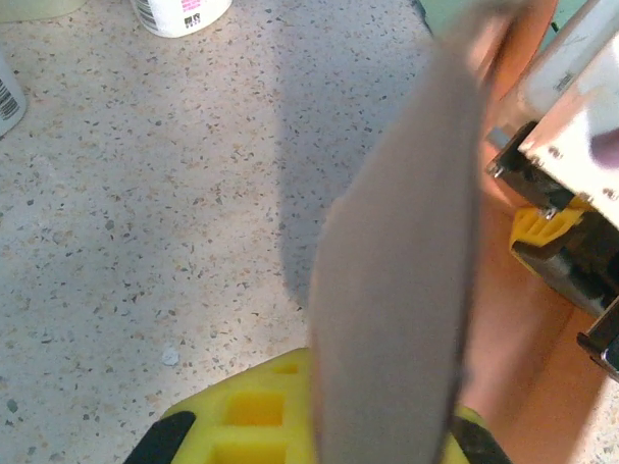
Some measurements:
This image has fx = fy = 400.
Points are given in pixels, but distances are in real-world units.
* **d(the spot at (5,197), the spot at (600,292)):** 10.4 in
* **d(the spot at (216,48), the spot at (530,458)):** 10.9 in
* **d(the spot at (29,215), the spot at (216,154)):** 3.8 in
